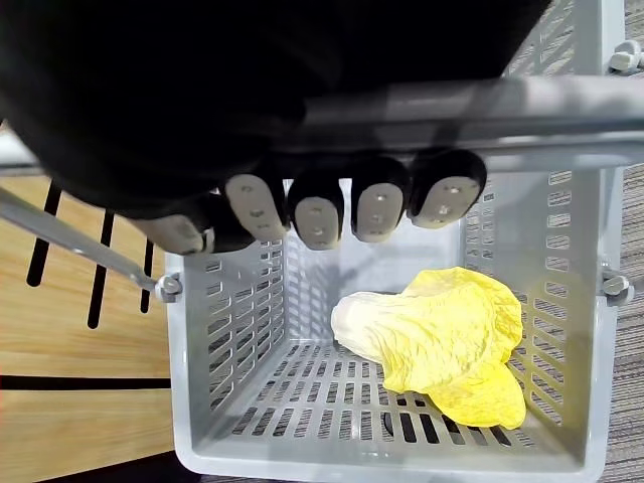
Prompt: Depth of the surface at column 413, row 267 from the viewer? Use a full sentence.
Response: From where the picture was taken, the surface at column 413, row 267 is about 37.6 centimeters away.

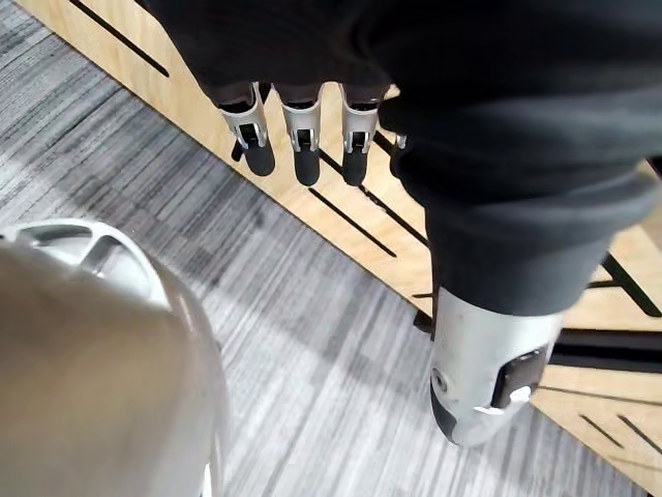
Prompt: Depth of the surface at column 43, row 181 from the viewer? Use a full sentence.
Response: From where the picture was taken, the surface at column 43, row 181 is about 59.0 centimeters away.

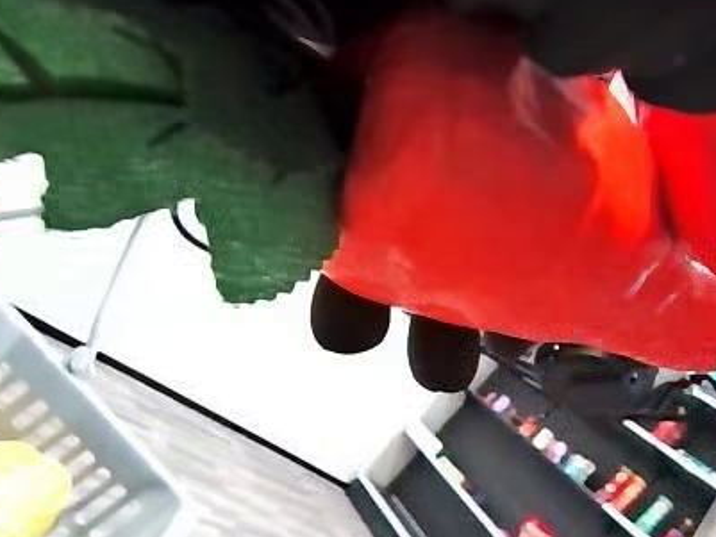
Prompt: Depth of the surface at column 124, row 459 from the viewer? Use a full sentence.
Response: From where the picture was taken, the surface at column 124, row 459 is about 37.6 centimeters away.

